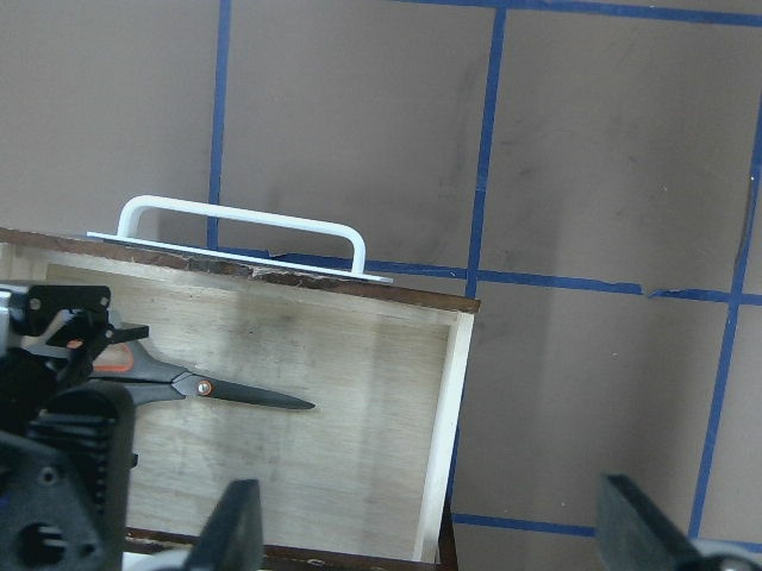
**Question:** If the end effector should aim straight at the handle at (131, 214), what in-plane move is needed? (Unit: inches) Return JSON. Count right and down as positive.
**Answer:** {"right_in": -7.1, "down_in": -3.4}

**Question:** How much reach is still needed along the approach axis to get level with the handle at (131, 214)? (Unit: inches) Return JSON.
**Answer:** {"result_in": 8.4}

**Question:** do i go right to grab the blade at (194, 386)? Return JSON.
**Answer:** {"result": false}

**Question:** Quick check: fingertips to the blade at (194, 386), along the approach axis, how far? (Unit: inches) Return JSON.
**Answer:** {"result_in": 9.1}

